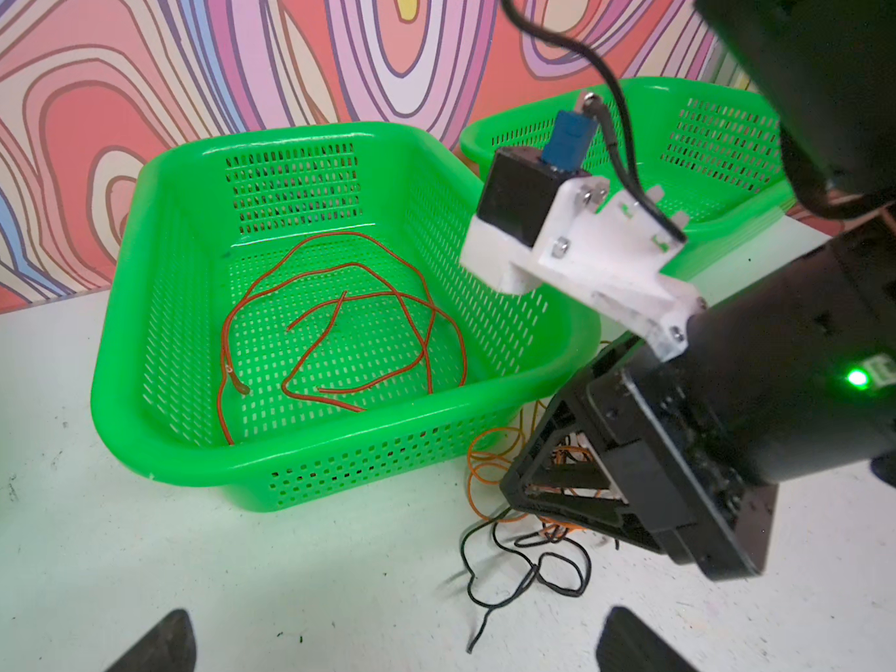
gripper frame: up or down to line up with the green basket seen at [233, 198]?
up
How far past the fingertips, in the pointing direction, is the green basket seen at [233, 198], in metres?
0.411 m
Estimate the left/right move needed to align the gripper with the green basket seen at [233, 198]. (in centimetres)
16.2 cm to the left
